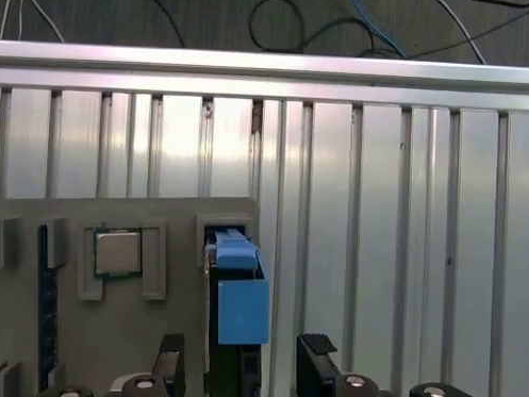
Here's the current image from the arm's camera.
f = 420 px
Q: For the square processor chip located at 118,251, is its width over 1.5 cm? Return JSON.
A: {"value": true}
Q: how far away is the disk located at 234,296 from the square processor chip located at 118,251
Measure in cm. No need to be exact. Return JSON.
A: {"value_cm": 16}
